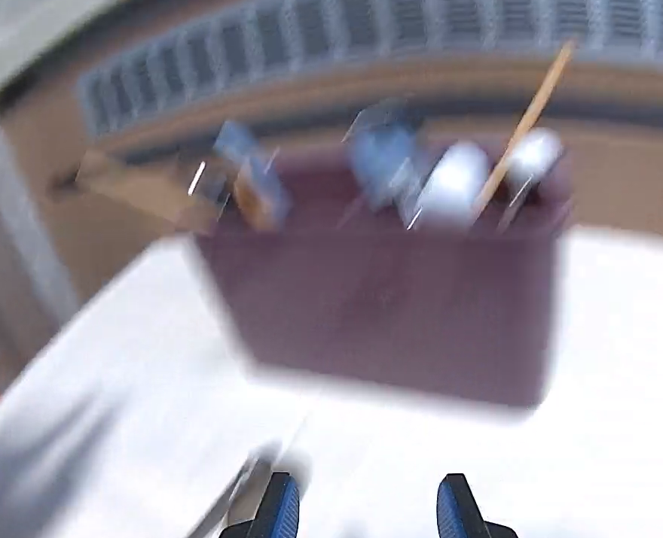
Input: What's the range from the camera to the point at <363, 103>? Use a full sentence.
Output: Along the camera's viewing axis, the point at <363, 103> is 35.3 cm out.
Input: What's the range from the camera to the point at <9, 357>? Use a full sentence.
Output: Along the camera's viewing axis, the point at <9, 357> is 61.1 cm out.
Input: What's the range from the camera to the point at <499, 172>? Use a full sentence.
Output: Along the camera's viewing axis, the point at <499, 172> is 20.6 cm out.
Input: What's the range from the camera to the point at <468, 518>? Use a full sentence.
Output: Along the camera's viewing axis, the point at <468, 518> is 8.2 cm out.
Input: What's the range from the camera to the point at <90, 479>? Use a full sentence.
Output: Along the camera's viewing axis, the point at <90, 479> is 22.7 cm out.
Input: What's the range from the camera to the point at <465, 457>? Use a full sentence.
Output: Along the camera's viewing axis, the point at <465, 457> is 18.8 cm out.
